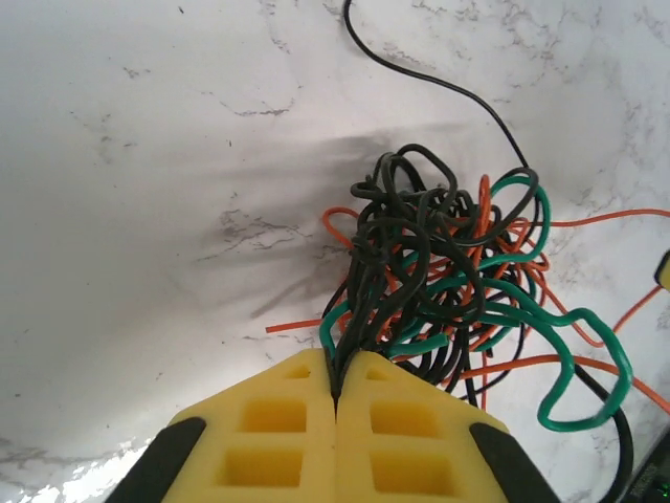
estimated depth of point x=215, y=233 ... 12.1 centimetres
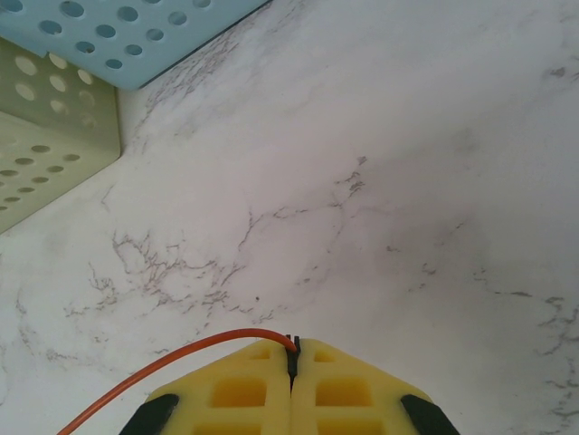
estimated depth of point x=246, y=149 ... 16.6 centimetres
